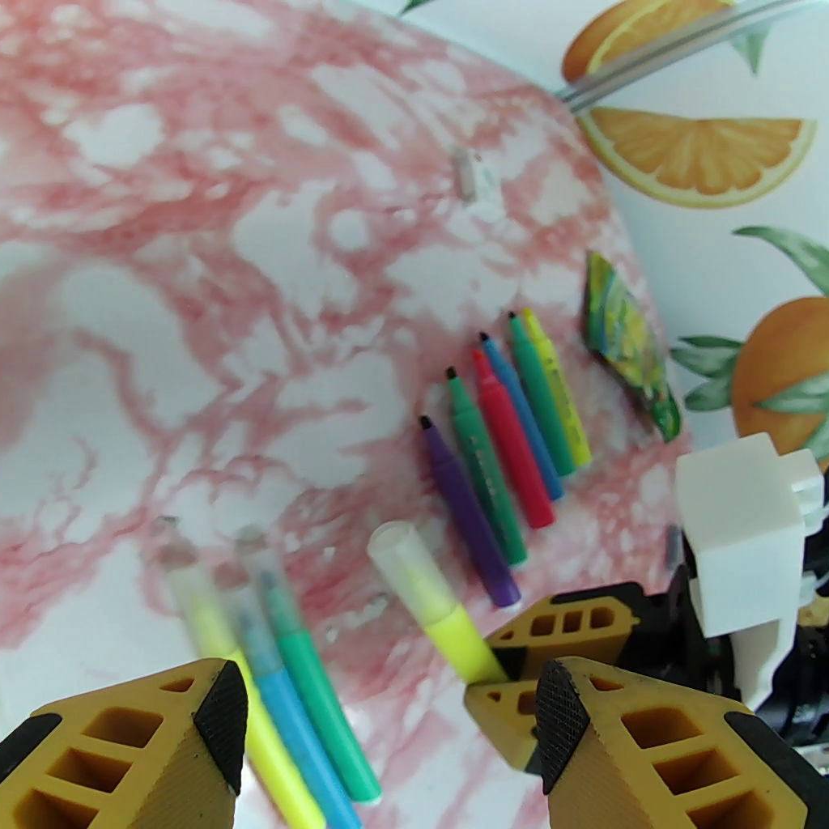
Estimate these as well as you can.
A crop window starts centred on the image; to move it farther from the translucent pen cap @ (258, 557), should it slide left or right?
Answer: Right.
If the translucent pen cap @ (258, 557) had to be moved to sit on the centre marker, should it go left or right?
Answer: Right.
